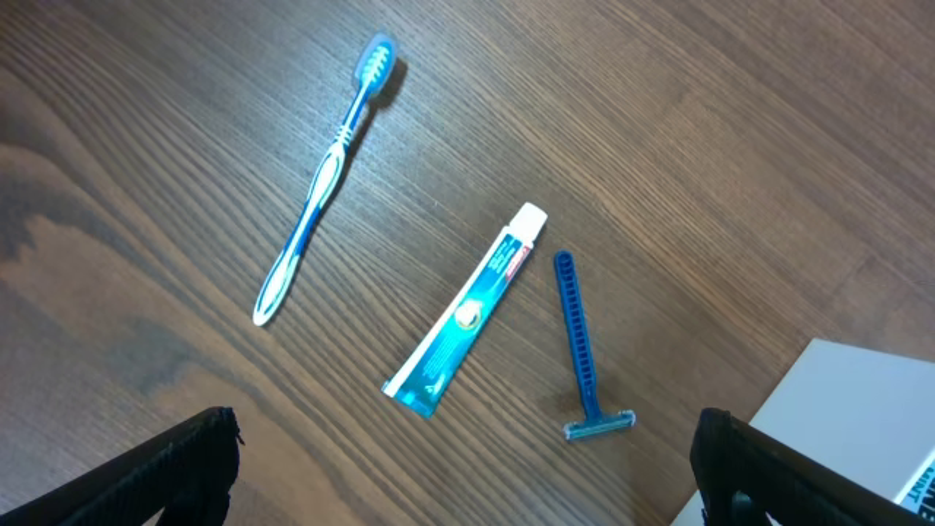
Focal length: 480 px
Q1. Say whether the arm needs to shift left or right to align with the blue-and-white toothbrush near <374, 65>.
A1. That's left.

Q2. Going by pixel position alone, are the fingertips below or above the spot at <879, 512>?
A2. In the photo, the fingertips are above the spot at <879, 512>.

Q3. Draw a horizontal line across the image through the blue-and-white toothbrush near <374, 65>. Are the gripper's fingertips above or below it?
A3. The gripper's fingertips appear below the blue-and-white toothbrush near <374, 65> in the image.

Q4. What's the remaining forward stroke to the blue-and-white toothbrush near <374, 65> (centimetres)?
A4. 22.7 centimetres.

